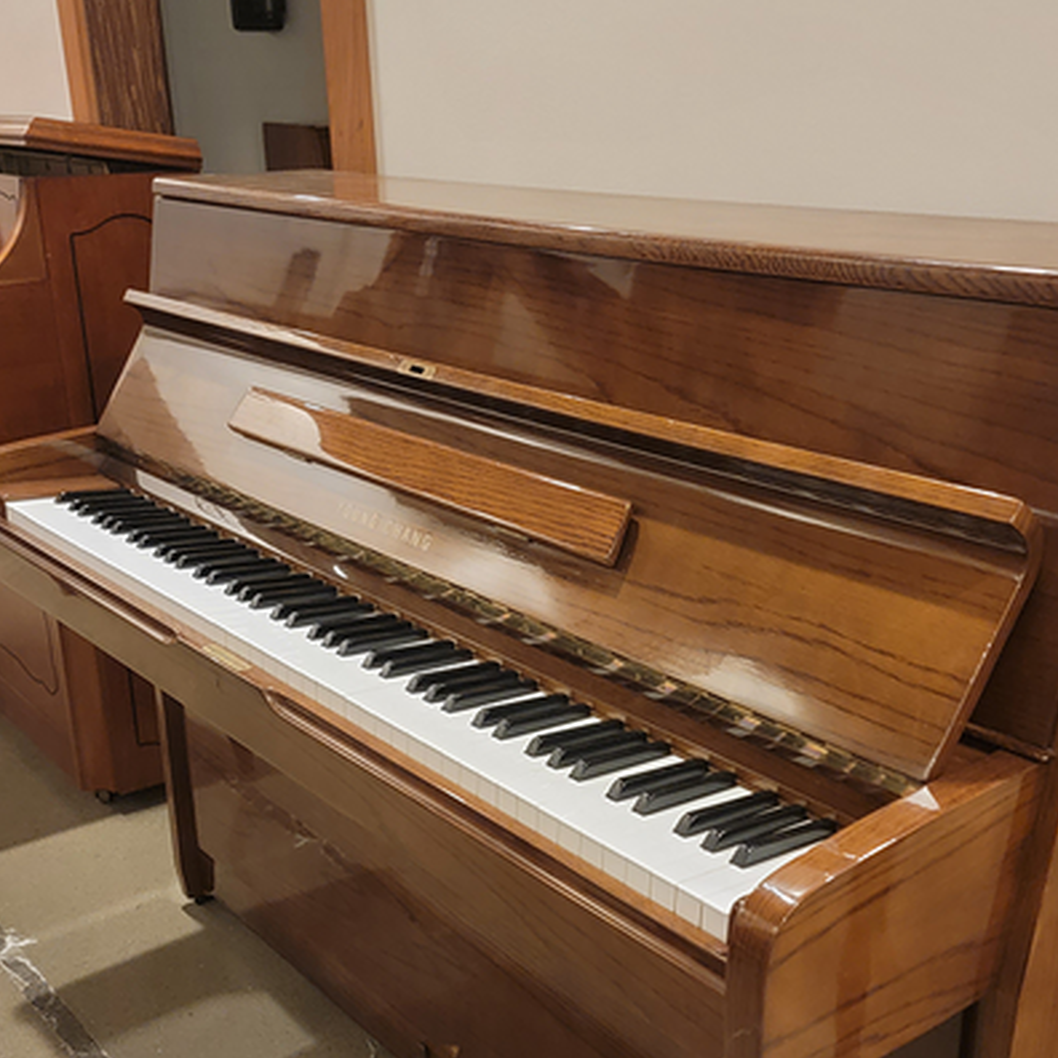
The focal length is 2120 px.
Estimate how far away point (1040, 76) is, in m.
2.74
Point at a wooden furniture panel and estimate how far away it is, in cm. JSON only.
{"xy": [730, 370], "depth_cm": 223.6}
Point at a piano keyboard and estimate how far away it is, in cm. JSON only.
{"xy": [442, 709], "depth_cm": 238.2}
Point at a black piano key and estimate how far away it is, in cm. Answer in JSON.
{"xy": [725, 813], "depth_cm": 211.6}
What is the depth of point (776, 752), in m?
2.17
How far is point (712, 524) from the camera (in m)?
2.27
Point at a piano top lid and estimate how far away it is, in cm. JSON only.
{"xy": [781, 236], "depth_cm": 230.6}
